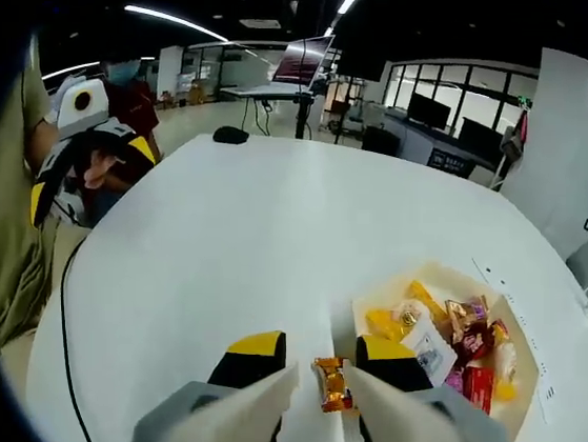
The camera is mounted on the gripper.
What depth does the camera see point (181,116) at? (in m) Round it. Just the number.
4.28
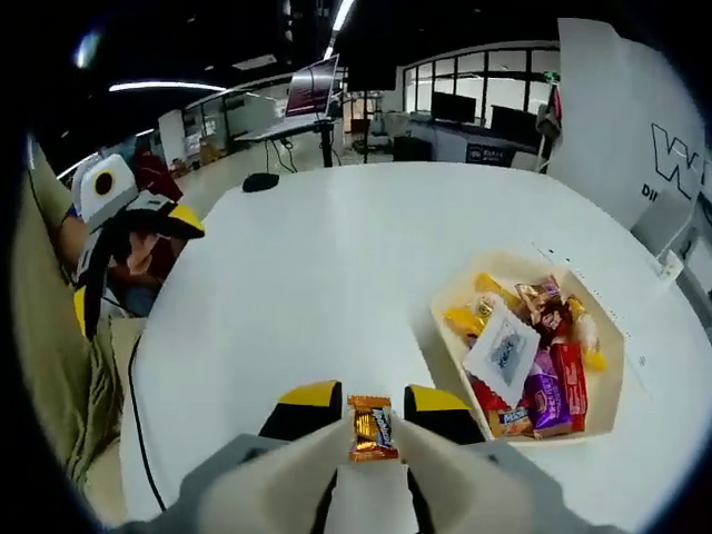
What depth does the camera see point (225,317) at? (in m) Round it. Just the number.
0.17
